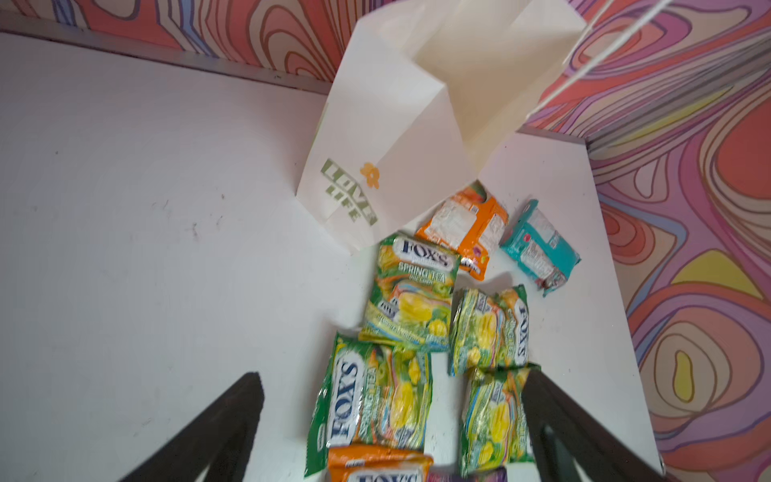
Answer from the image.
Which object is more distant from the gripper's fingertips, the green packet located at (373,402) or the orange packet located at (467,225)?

The orange packet

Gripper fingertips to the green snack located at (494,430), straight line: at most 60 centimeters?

Yes

